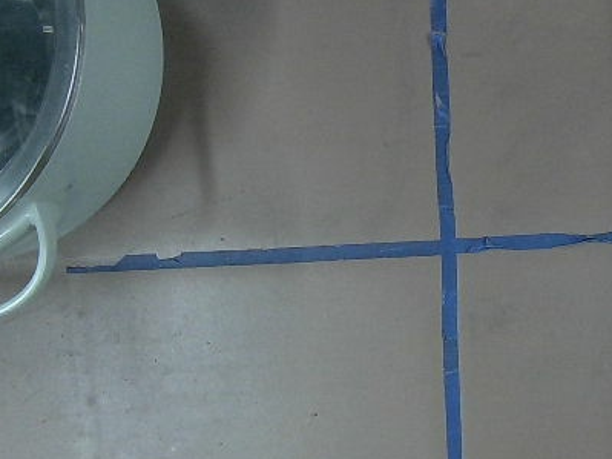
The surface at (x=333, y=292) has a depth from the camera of 46.1 cm.
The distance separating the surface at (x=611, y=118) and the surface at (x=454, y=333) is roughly 16.9 cm.
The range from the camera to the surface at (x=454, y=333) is 45.5 cm.
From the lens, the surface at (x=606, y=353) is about 44.5 cm away.
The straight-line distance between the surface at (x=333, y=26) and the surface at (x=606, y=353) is 27.3 cm.
